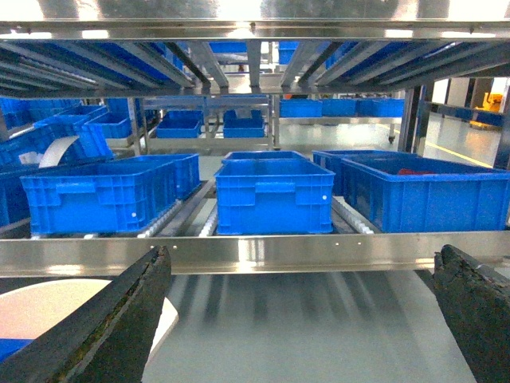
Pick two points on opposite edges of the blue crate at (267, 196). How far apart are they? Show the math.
True size ≈ 29.6 cm
Endpoints: (217, 197), (330, 195)
Size in the image = √((330 - 217)² + (197 - 195)²) = 113 px
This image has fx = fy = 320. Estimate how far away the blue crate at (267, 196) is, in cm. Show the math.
Distance from the camera = focal length · true size / size in the image = 320 · 29.6 / 113 = 83.8 cm
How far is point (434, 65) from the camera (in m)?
1.071
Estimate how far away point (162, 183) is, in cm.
110.1
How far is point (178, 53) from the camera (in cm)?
102.7
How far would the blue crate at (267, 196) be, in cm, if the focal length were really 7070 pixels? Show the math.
Distance from the camera = focal length · true size / size in the image = 7070 · 29.6 / 113 = 1852.0 cm
